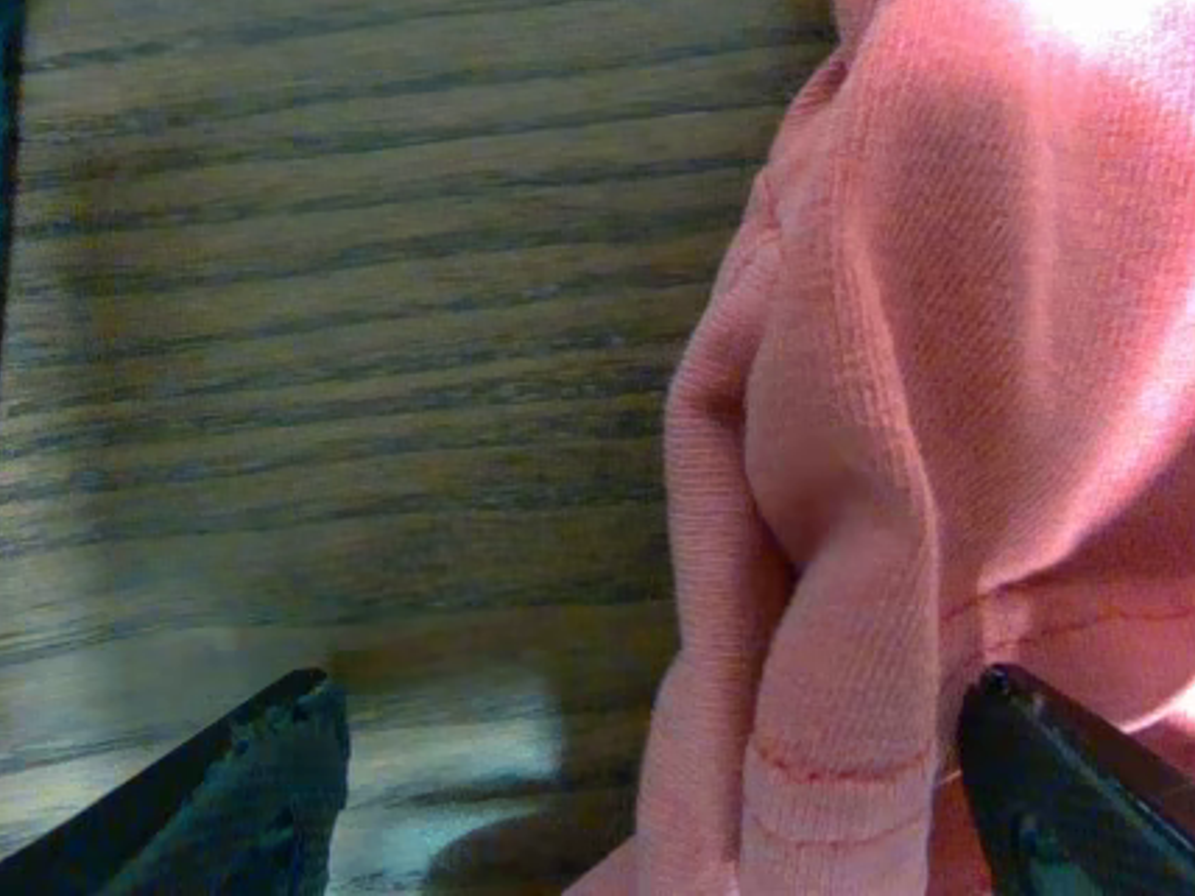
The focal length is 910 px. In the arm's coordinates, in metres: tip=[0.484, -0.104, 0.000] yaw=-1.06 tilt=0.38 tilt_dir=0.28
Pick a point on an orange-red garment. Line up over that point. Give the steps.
Orange-red garment: at (1107, 403)
Spot straight below the gripper: (647, 716)
Error right in the image ≈ 0.041 m
Error up in the image ≈ 0.034 m
Image right, in the arm's axes = (cos(yaw), sin(yaw)) = (cos(-1.06), sin(-1.06)) = (0.489, -0.872)
Image up, in the arm's axes = (-sin(yaw), cos(yaw)) = (0.872, 0.489)
Move = error right * image right + error up * image up = 0.041 * (0.489, -0.872) + 0.034 * (0.872, 0.489) = (0.050, -0.019) m
New position = tip + move = (0.484, -0.104) + (0.050, -0.019) = (0.534, -0.123) m
Length of the move = sqrt(0.050^2 + (-0.019)^2) = 0.053 m
Lined up to begin with (within 0.02 m)? 0.053 >= 0.02, so no
